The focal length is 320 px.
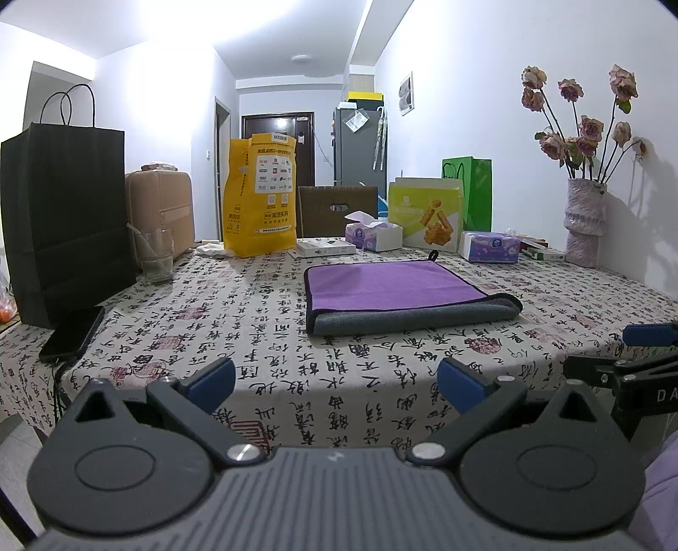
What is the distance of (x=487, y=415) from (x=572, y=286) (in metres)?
0.633

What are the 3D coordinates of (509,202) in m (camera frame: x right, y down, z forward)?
(0.749, -0.350, 1.201)

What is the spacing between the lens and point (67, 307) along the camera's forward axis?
373mm

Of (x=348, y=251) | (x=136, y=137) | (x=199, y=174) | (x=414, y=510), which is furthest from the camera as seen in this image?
(x=199, y=174)

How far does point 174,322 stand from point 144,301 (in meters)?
0.133

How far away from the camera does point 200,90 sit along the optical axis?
105.36 inches

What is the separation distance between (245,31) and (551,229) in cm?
351.8

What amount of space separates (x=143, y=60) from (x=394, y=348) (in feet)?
11.489

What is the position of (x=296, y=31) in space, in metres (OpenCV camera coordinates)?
(-0.456, -2.809, 2.694)

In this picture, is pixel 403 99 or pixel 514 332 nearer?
pixel 514 332

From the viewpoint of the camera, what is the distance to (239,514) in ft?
0.132

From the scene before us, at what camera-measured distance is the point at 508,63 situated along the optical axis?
3.182 feet

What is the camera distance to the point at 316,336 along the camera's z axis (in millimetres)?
366

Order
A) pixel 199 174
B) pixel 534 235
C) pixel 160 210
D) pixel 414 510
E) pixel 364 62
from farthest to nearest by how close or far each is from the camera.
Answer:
pixel 364 62
pixel 199 174
pixel 534 235
pixel 160 210
pixel 414 510

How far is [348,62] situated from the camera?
344.7cm

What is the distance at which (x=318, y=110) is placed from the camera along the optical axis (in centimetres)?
457.9

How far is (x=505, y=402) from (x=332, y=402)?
0.704ft

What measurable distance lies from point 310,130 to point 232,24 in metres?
2.480

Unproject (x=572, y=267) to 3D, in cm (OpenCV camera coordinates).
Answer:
(62.1, -4.0, 66.8)

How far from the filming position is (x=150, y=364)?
29.2cm

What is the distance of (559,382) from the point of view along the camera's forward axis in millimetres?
298

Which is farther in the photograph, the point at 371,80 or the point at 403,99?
the point at 371,80

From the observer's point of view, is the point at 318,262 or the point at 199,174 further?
the point at 199,174
